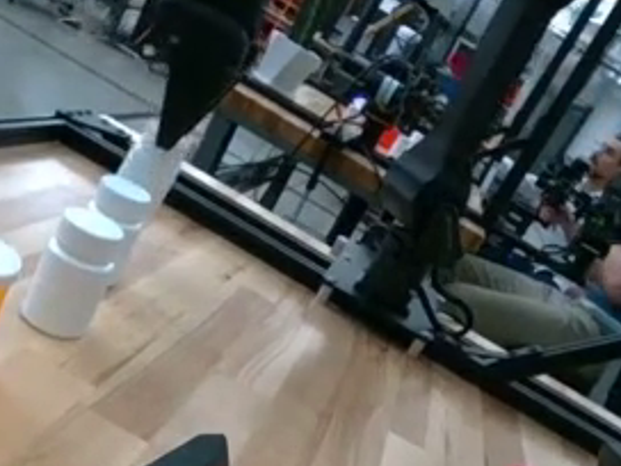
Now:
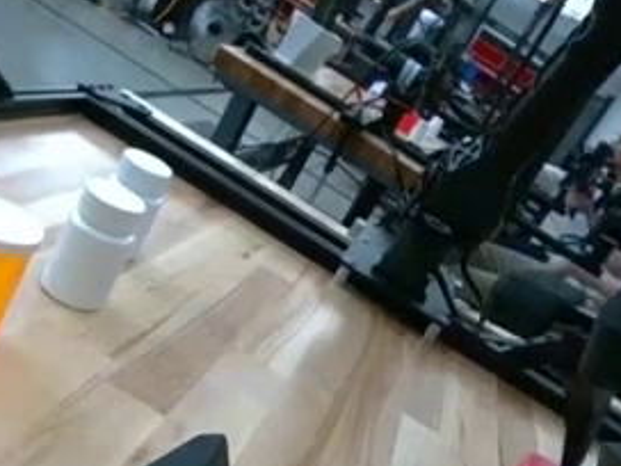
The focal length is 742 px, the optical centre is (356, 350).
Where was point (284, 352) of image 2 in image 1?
[267, 373]
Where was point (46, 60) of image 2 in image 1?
[25, 87]
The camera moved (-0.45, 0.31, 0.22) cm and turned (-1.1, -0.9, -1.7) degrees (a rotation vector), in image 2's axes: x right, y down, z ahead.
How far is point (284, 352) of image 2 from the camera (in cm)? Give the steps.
Match in image 1: (267, 373)
Lens distortion: small
Without the rotation = (267, 373) rotated by (1.1, 0.9, 1.7) degrees = (278, 356)
Shift in x = 278 - 284 = -6 px, too small to triangulate
Depth ≈ 54.7 cm
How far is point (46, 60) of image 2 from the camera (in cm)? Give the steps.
Match in image 1: (25, 87)
Lens distortion: small
Without the rotation = (25, 87) rotated by (1.1, 0.9, 1.7) degrees = (45, 63)
Shift in y = 63 - 60 = 3 px, too small to triangulate
Depth ≈ 366.6 cm
